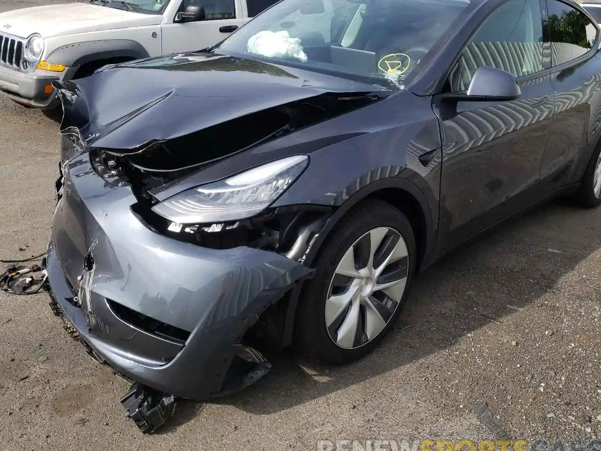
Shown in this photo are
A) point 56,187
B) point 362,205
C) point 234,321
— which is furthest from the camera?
point 56,187

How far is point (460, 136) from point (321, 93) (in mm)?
872

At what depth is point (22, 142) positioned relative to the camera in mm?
6353

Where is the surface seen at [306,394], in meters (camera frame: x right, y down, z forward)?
(0.03, 0.77, 2.84)

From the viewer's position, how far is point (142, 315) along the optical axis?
2.46 m

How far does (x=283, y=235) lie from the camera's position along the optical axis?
2500 mm

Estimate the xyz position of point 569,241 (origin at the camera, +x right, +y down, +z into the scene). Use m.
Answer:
(2.02, 0.12, 4.55)

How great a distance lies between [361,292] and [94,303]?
118cm

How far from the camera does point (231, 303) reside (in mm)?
2365

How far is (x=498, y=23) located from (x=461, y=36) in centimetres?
45

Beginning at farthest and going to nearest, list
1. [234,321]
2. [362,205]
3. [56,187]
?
[56,187] > [362,205] > [234,321]

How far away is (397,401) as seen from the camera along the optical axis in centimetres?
281

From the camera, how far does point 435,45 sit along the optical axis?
336 cm

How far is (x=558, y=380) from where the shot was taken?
2.99 metres

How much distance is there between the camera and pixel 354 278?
284cm

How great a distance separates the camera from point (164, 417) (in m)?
2.61

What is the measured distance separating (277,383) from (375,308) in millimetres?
590

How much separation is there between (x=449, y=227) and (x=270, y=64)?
1.41m

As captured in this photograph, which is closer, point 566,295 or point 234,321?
point 234,321

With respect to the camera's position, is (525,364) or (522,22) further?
(522,22)

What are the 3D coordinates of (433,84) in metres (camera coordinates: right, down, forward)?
(0.71, -0.75, 3.22)

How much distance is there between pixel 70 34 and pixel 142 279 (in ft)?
15.5

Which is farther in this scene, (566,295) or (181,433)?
(566,295)
